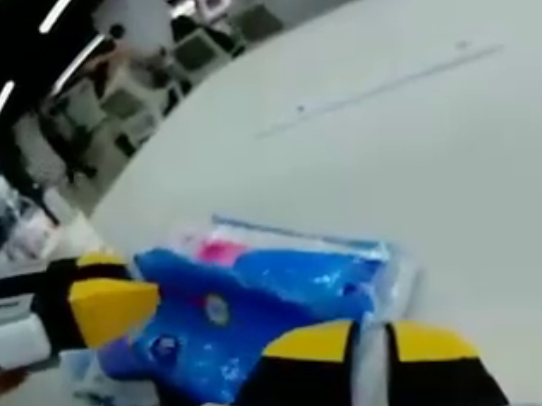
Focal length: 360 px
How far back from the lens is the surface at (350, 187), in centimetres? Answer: Estimated at 25.8cm.
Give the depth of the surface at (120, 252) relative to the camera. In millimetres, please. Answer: The surface at (120, 252) sits about 436mm away.
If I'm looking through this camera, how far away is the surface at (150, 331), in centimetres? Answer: Somewhere near 18.6cm.
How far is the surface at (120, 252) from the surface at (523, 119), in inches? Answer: Around 17.7in.
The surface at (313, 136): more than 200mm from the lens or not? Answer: yes
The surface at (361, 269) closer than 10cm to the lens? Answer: no
